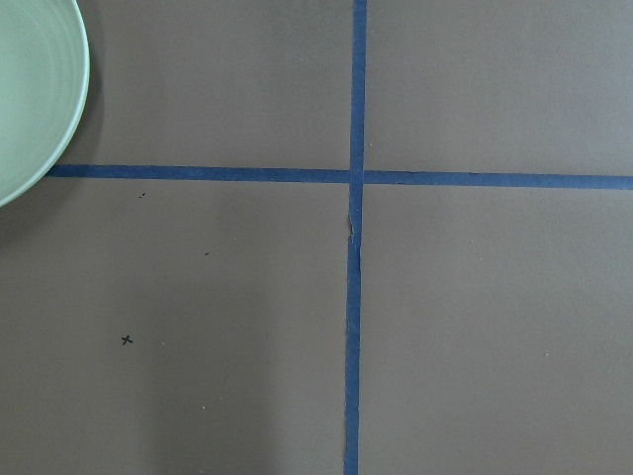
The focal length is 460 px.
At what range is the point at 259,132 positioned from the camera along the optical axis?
13.76 inches

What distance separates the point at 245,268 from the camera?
34.4 centimetres

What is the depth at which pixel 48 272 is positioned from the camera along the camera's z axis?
0.34 meters

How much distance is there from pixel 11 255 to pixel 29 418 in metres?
0.12

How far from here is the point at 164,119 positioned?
349 millimetres

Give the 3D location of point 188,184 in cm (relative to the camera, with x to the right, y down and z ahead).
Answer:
(-9.8, -3.9, 34.6)

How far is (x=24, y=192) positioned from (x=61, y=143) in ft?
0.20

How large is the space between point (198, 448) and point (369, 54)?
323 millimetres

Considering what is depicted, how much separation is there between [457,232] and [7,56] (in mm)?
366

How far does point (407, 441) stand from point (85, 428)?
23.8 centimetres

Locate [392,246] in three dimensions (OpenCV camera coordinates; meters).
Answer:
(0.056, 0.008, 0.346)

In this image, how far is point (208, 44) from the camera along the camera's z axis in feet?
1.16

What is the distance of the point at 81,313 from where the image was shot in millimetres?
340

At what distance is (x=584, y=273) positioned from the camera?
13.68 inches

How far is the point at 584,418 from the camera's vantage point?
0.34 m

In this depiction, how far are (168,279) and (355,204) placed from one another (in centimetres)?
15.1

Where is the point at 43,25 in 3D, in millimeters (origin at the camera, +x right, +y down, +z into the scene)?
(-205, -157, 339)

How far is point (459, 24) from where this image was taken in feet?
1.17
